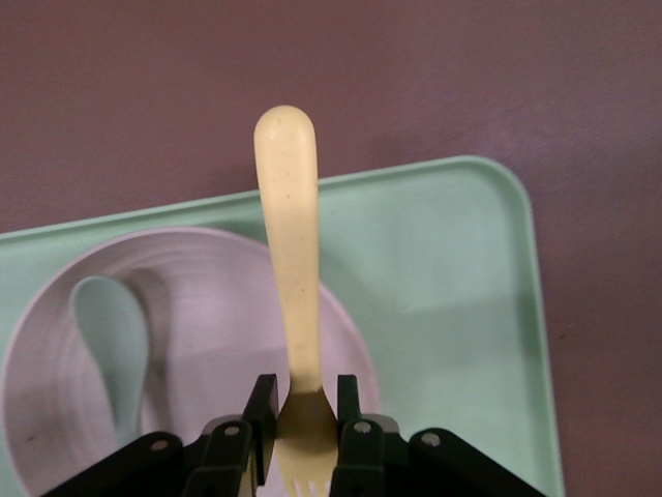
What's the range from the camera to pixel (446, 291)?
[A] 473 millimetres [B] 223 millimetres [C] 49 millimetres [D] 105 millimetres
[B] 223 millimetres
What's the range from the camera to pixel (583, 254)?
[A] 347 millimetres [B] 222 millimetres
[B] 222 millimetres
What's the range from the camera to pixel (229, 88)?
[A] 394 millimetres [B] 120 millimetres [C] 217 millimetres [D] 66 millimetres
[C] 217 millimetres
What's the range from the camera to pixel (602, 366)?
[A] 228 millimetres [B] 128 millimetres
[A] 228 millimetres
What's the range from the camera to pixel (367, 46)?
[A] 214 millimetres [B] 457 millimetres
[A] 214 millimetres
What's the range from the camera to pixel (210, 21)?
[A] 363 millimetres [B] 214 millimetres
[B] 214 millimetres
